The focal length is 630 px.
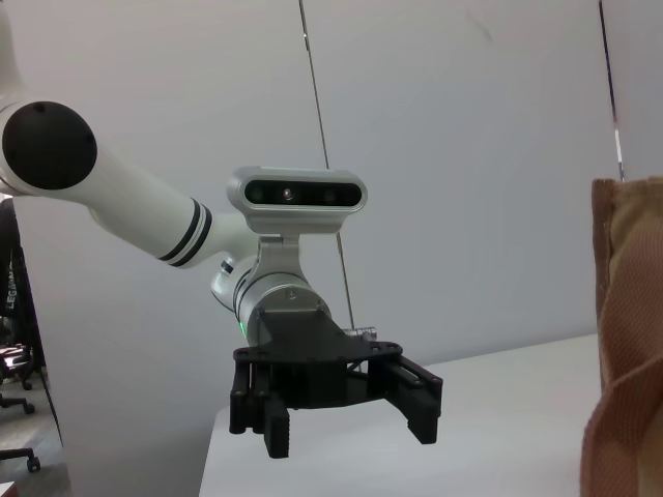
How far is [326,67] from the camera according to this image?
2.674ft

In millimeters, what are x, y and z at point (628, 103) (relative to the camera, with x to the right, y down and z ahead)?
(391, -199, 855)

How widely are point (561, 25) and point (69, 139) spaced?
69.6 centimetres

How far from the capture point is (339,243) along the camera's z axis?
831mm

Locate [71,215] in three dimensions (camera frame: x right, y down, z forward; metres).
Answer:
(-0.326, -0.042, 0.774)

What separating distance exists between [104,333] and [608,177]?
703 mm

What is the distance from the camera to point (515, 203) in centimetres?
86.3

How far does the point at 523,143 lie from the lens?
0.859 metres

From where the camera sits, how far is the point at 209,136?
31.41 inches

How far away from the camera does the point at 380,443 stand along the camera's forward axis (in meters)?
0.601

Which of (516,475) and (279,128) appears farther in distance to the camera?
(279,128)

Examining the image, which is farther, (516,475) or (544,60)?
(544,60)

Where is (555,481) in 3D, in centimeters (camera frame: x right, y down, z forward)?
(16.4, 17.6, 47.9)

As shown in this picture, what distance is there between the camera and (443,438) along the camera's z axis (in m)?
0.589

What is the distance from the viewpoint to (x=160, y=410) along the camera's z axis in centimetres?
80.2

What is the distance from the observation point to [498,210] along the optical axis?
0.860m

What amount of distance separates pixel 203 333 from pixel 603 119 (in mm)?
613

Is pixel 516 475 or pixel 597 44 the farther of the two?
pixel 597 44

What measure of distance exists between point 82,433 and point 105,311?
6.12 inches

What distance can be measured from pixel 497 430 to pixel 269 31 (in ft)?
1.797

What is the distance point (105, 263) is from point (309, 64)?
36.0 cm
